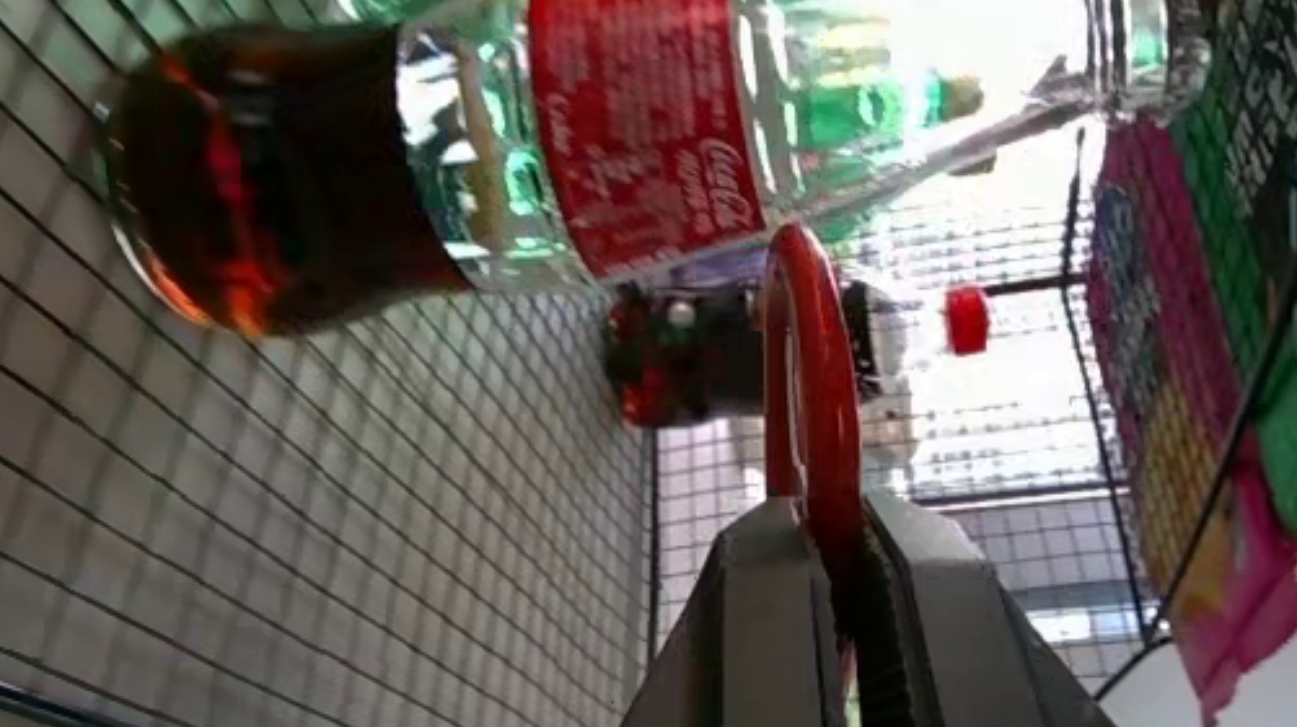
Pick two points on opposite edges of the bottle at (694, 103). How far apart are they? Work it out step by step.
Physical size ≈ 17.1 cm
Endpoints: (112, 199), (1191, 23)
Size in the image = √((1191 − 112)² + (199 − 23)²) = 1093 px
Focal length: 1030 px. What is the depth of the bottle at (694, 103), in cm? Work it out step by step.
Depth = focal length × physical size / size in the image = 1030 × 17.1 / 1093 = 16.1 cm
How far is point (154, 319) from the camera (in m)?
0.18
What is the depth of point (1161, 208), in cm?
31.7
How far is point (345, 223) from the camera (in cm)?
16.2
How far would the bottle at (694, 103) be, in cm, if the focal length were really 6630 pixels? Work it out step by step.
Depth = focal length × physical size / size in the image = 6630 × 17.1 / 1093 = 103.7 cm
